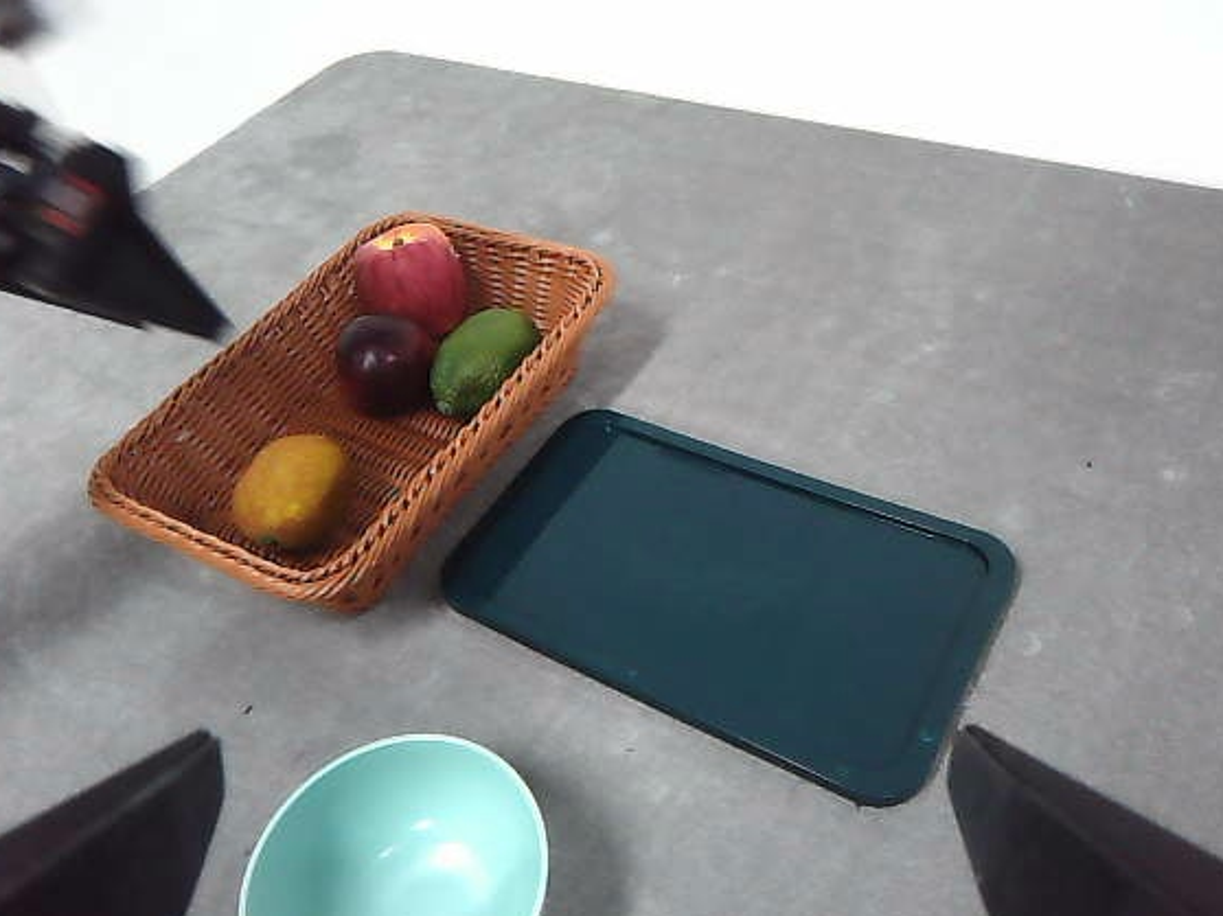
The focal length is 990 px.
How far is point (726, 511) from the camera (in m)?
0.54
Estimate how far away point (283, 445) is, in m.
0.55
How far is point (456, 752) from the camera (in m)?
0.41
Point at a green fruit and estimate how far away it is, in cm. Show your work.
Pixel: (496, 338)
Opposite edges: (436, 405), (516, 312)
Size in pixels = √((516 − 436)² + (405 − 312)²) = 123 px
Real size ≈ 7.3 cm
Depth = focal length × real size ÷ size in pixels = 990 × 7.3 ÷ 123 = 58.8 cm
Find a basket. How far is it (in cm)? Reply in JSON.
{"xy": [165, 483], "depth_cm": 57.4}
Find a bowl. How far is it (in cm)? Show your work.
Pixel: (395, 886)
Opposite edges: (242, 891), (544, 891)
Size in pixels = 544 − 242 = 302 px
Real size ≈ 11.7 cm
Depth = focal length × real size ÷ size in pixels = 990 × 11.7 ÷ 302 = 38.4 cm
